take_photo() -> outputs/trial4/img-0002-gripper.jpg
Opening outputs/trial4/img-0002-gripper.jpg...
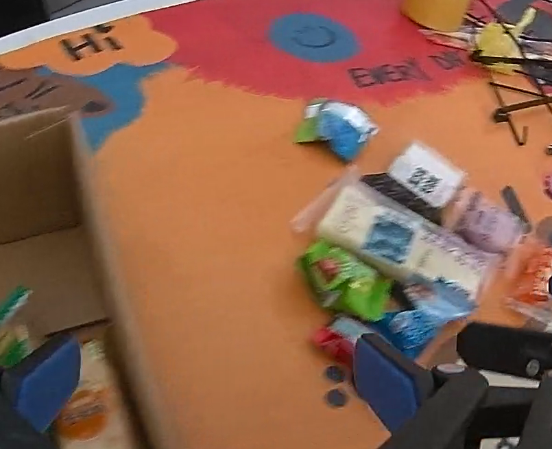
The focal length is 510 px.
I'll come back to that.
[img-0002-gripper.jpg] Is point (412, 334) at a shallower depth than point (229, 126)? Yes.
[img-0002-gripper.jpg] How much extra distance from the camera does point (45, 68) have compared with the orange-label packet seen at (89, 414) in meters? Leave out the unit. 0.200
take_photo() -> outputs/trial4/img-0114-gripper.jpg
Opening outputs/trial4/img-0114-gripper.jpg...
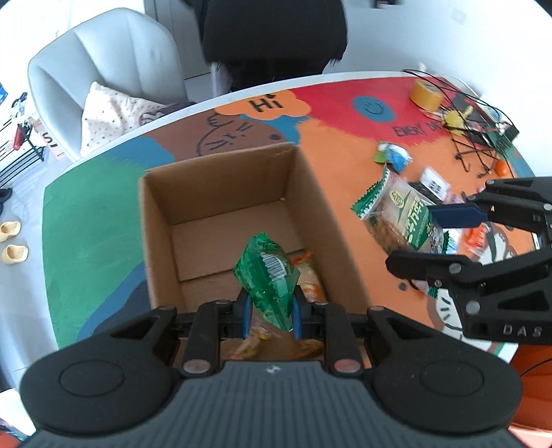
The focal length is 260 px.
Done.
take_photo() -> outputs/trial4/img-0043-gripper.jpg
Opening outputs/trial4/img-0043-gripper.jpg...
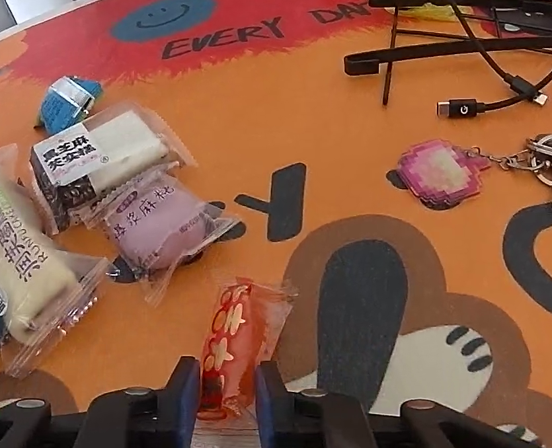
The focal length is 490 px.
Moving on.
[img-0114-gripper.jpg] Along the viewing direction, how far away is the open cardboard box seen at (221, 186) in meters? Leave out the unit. 0.265
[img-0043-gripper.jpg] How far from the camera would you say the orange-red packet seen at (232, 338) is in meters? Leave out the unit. 0.140
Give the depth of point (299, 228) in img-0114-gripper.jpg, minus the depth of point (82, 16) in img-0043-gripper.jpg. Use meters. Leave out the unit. -0.155
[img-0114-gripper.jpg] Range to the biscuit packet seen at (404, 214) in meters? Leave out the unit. 0.147
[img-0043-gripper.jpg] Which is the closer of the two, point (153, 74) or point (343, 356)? point (343, 356)
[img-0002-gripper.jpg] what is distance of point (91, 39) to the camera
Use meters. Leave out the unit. 0.450
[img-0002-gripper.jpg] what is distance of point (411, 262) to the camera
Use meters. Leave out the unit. 0.326
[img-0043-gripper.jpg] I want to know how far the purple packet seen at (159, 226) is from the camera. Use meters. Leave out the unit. 0.208
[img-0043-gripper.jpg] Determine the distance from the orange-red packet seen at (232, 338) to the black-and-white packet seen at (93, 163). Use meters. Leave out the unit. 0.135
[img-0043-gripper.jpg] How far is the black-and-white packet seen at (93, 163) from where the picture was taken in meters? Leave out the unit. 0.232
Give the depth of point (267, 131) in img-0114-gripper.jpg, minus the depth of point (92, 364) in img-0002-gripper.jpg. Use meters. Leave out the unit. 0.167
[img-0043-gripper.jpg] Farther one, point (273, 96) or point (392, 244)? point (273, 96)
